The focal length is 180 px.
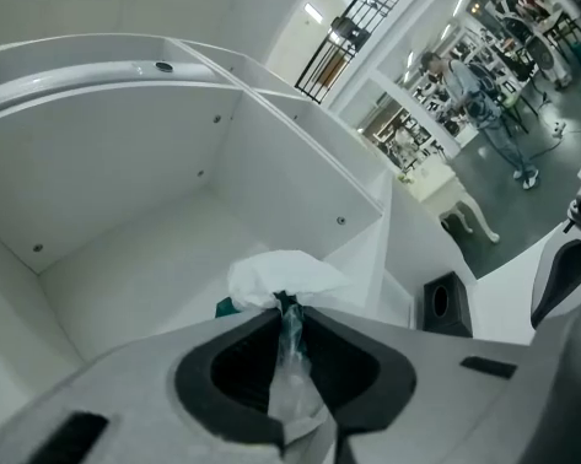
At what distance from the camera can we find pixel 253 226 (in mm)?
413

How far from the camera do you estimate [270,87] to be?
1.619 ft

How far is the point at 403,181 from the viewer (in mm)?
1406

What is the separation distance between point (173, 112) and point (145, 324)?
12.25 inches

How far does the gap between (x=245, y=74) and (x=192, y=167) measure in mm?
457

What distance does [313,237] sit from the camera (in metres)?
0.346

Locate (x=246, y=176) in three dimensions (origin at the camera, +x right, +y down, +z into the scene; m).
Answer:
(-0.088, -0.111, 0.351)

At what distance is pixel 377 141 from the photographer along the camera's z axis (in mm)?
3999

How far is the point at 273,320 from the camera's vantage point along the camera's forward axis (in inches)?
3.78

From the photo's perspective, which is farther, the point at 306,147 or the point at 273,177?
the point at 273,177

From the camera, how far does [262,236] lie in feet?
1.362

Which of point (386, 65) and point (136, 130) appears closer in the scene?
point (136, 130)

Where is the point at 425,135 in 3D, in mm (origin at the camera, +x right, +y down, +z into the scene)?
(3018, -2088, 3264)

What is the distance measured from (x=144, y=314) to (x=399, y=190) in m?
0.655

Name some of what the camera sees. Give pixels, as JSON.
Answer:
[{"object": "pack", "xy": [285, 275]}]

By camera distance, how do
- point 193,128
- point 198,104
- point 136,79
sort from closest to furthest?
point 136,79 → point 198,104 → point 193,128

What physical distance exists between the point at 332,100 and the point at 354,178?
413.6cm

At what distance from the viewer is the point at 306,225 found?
340 millimetres
